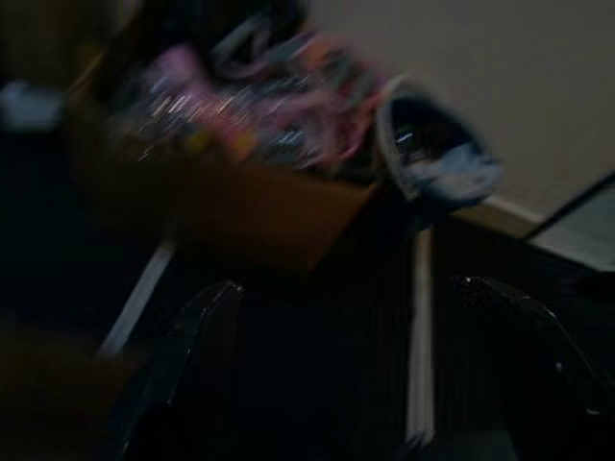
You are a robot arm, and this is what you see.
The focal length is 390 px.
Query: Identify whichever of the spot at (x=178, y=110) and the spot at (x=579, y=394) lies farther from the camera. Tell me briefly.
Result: The spot at (x=178, y=110).
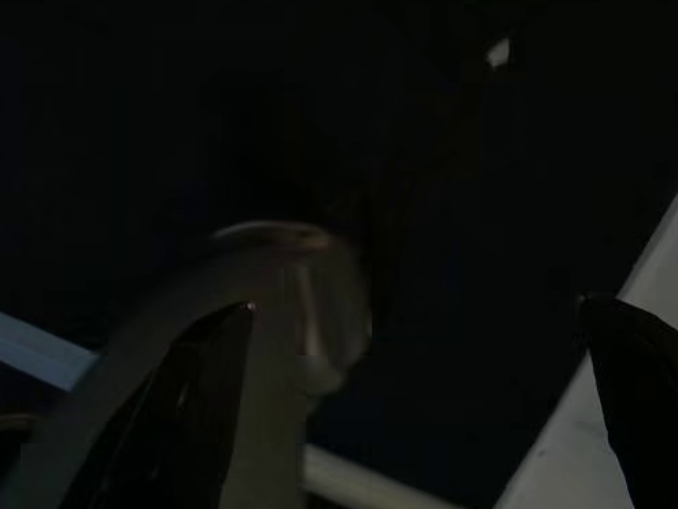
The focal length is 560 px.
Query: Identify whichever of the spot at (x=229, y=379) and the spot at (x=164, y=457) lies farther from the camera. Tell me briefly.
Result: The spot at (x=229, y=379).
